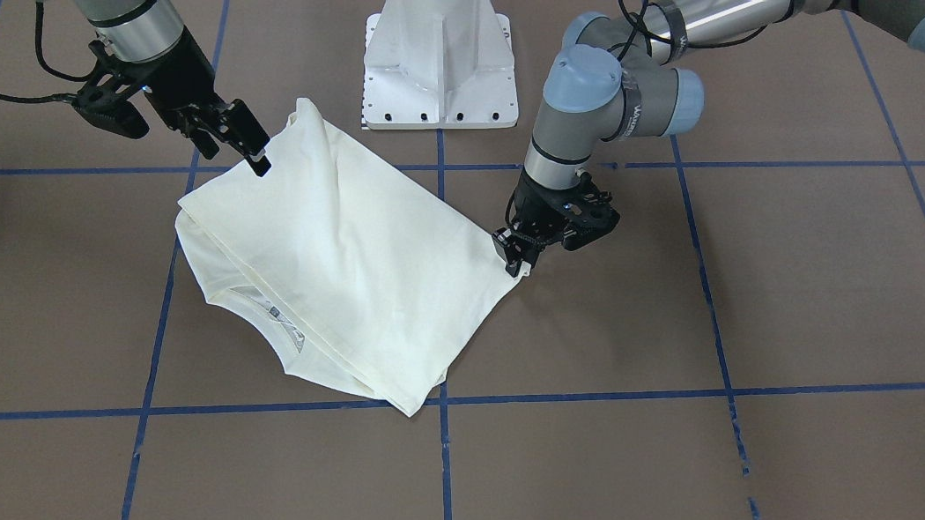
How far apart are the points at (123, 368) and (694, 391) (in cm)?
79.2
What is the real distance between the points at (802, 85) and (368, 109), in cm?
79.3
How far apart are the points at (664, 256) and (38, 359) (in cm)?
91.7
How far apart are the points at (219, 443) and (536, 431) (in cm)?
41.7
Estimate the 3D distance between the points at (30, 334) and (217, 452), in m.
0.328
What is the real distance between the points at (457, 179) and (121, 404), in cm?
58.8
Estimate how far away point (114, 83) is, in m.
0.597
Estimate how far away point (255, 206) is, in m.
0.930
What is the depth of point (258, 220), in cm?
93.1
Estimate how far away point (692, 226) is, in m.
0.972
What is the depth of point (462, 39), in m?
0.964
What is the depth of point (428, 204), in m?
0.946
